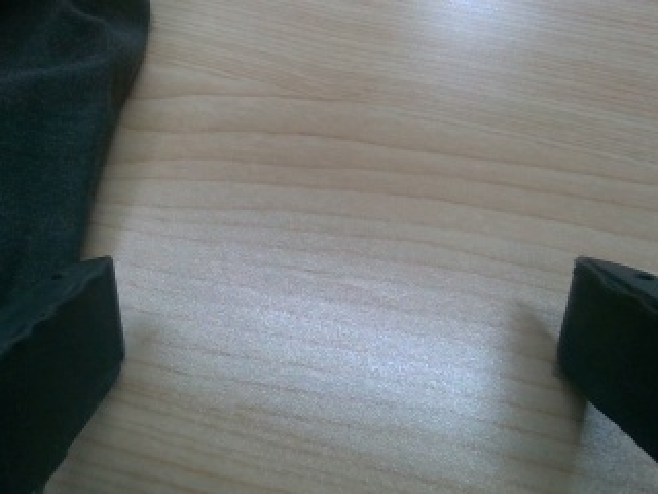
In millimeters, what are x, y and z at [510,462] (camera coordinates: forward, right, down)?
(95, 38, 45)

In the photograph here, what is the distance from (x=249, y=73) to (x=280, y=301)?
73mm

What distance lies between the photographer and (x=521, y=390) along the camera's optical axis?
101mm

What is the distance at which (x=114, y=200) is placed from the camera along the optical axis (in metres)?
0.111

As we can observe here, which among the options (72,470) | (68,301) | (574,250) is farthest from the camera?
(574,250)

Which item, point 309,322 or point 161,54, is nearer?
point 309,322

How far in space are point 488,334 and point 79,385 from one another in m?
0.085

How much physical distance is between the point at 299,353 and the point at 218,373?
1.8 cm

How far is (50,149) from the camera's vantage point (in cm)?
10.0

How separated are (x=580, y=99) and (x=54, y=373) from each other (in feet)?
0.491

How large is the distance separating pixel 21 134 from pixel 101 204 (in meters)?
0.024

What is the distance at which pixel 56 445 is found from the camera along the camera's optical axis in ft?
0.208

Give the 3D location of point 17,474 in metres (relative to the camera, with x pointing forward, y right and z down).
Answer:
(0.056, -0.041, 0.030)

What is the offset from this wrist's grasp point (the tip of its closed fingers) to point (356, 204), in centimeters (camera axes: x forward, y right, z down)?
(0.5, 0.6, -1.7)

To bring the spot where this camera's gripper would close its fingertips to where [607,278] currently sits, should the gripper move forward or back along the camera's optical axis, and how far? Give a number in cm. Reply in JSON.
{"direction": "back", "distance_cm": 3.6}

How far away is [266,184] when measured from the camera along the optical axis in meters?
0.118

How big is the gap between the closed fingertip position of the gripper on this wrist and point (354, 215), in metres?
0.016

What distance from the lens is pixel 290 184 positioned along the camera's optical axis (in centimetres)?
11.9

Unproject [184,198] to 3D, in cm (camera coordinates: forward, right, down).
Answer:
(11.5, -3.8, -1.3)

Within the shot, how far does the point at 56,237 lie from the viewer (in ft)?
0.306

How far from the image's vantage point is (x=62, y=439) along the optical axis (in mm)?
65

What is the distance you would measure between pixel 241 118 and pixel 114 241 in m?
0.049

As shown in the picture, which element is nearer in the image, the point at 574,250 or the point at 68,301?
the point at 68,301

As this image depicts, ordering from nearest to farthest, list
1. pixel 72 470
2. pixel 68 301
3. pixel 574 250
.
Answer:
pixel 68 301
pixel 72 470
pixel 574 250

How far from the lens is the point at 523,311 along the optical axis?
10.9 cm

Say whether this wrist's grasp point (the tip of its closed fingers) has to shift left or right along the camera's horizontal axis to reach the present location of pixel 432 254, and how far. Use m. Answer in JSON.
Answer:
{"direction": "right", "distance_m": 0.024}

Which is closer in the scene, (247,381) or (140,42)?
(247,381)
